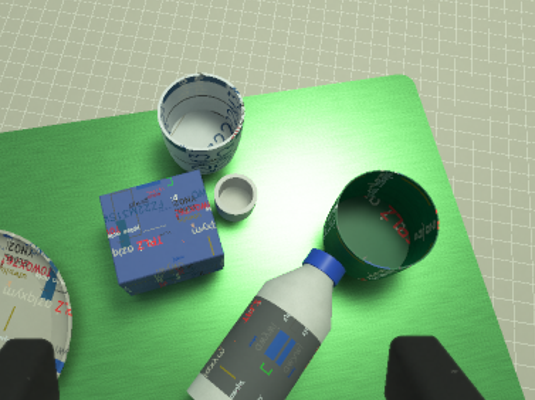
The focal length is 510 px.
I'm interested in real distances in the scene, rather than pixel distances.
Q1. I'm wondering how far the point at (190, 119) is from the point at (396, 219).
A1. 7.7 in

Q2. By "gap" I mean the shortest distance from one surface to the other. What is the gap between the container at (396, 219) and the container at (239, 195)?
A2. 2.3 in

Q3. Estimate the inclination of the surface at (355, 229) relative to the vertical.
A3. 90 deg

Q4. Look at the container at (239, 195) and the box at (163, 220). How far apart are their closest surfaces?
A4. 0.3 in

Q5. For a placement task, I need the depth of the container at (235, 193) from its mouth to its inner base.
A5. 0.7 in

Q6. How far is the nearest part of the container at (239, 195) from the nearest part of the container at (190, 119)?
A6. 0.5 in

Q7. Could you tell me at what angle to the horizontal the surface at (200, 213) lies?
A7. 0 deg

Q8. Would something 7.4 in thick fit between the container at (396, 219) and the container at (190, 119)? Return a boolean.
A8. False

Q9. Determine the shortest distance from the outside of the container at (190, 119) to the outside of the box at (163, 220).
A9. 0.6 in

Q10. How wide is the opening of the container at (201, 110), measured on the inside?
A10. 2.5 in

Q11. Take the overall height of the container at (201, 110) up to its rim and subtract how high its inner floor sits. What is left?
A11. 2.0 in

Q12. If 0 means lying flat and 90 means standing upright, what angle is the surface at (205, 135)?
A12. 0 deg

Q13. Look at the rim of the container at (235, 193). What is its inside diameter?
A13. 1.1 in

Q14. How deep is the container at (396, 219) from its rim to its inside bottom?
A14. 2.1 in

